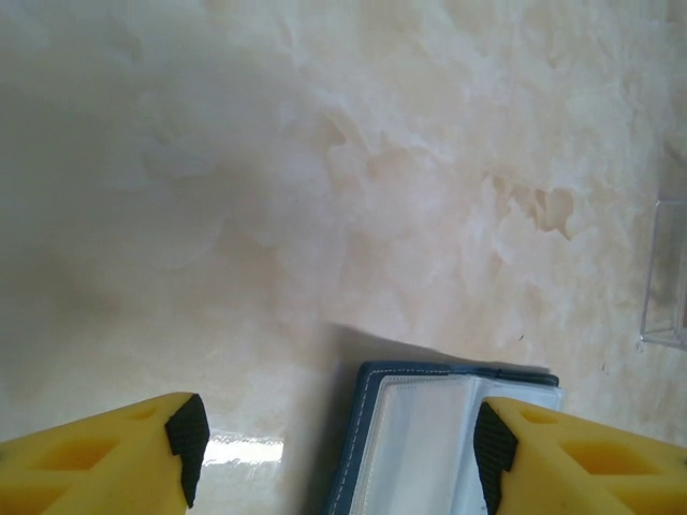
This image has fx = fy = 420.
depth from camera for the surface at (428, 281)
About 0.182 m.
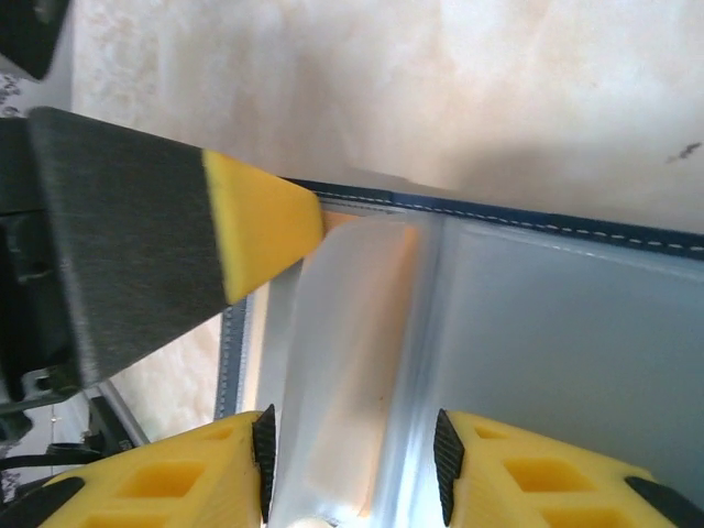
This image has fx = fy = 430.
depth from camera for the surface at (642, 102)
About 0.081 m.
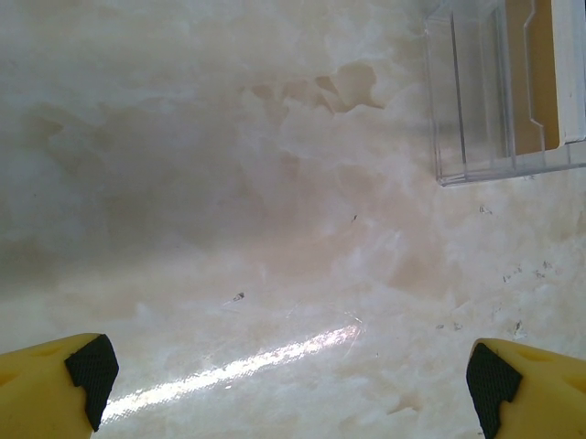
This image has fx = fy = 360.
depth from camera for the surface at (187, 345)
About 0.167 m.
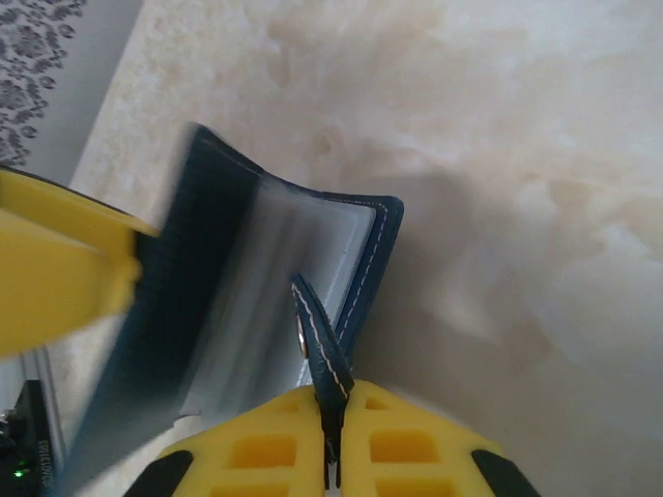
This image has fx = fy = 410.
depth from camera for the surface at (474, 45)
About 0.129 m.
